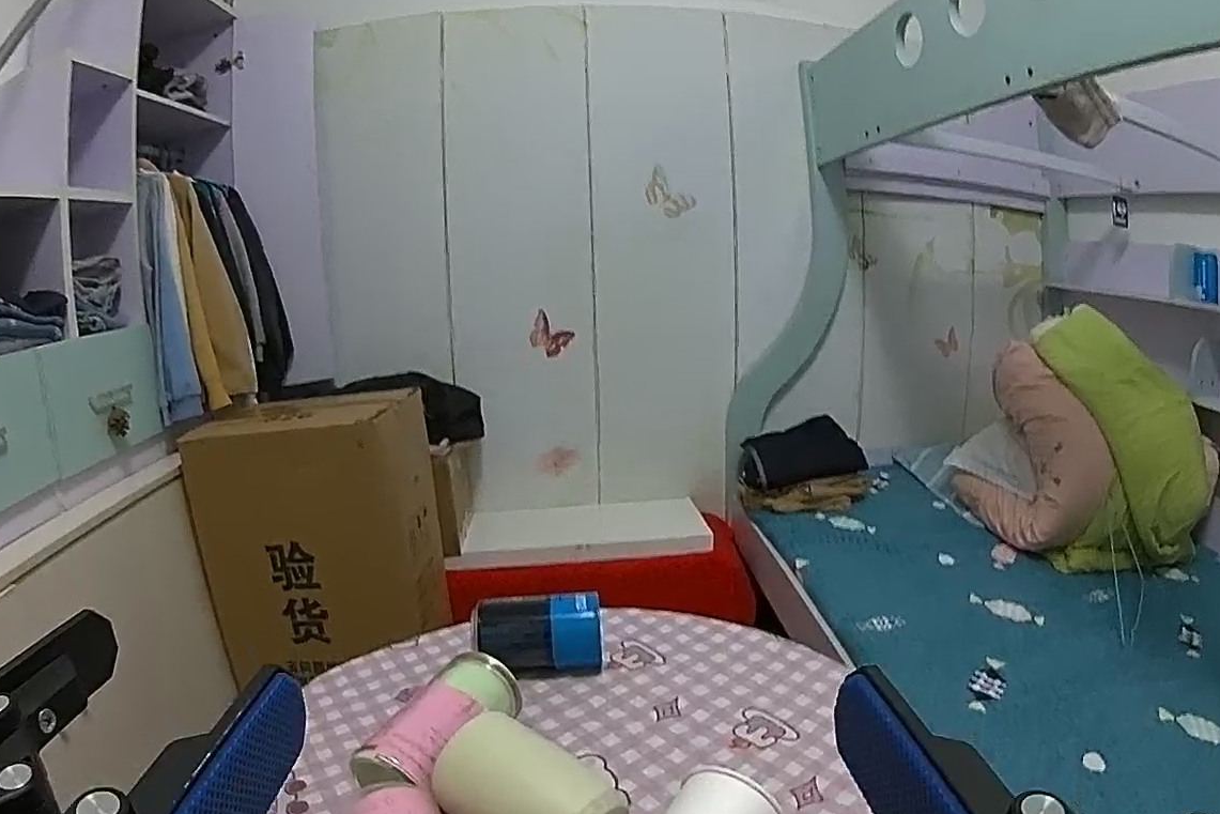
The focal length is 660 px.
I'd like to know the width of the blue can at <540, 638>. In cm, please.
7.1 centimeters

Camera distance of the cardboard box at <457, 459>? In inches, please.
66.7 inches

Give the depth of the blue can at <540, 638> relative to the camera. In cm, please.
55.0 centimeters

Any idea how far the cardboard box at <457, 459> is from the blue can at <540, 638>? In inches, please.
46.8 inches

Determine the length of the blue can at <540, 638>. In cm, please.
11.0 centimeters

